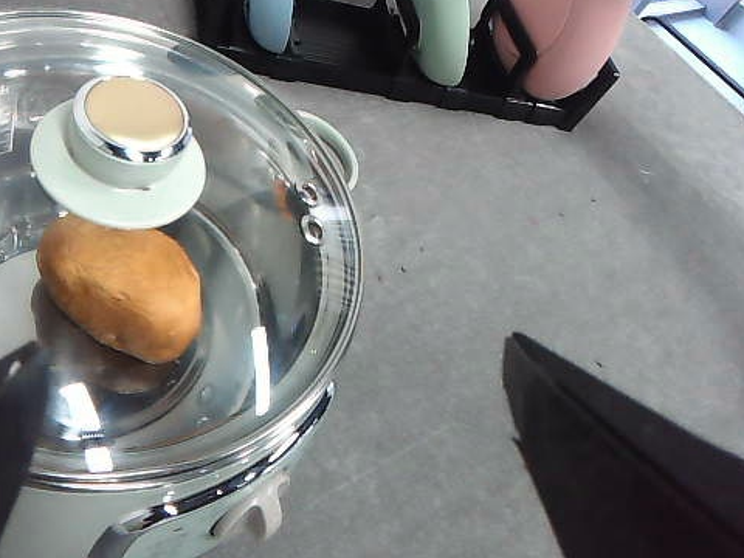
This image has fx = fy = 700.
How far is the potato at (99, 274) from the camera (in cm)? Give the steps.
Physical size ≈ 8.7 cm
Edge pixels: (39, 249), (200, 316)
Size in pixels = √((200 - 39)² + (316 - 249)²) = 174 px
Depth = focal length × physical size / size in pixels = 700 × 8.7 / 174 = 35.0 cm
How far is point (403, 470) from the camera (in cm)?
43.6
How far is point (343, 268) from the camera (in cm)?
33.8
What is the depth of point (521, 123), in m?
0.733
